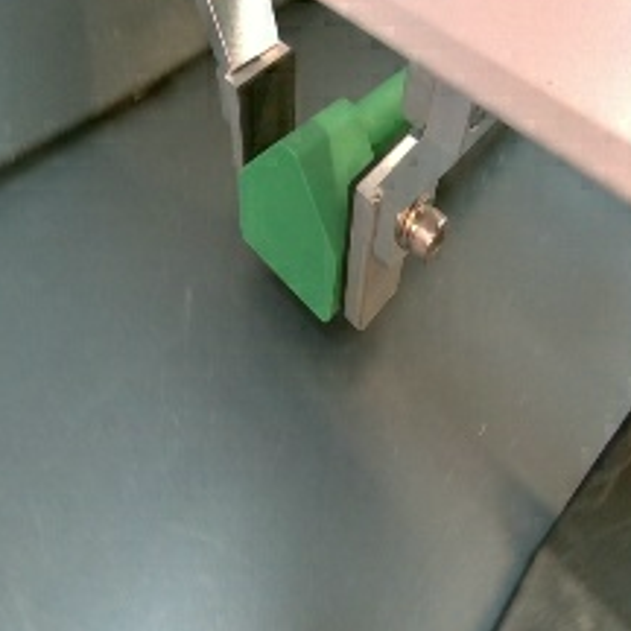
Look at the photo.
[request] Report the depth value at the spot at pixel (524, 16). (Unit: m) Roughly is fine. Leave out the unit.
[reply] 0.06
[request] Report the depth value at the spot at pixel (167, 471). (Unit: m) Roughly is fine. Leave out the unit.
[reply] 0.13
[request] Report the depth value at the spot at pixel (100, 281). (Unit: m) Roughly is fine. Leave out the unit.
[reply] 0.16
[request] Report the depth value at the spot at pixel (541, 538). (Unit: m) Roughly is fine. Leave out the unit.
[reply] 0.12
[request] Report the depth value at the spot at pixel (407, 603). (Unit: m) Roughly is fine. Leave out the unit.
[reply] 0.11
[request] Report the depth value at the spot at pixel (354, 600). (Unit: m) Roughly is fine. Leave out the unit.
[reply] 0.11
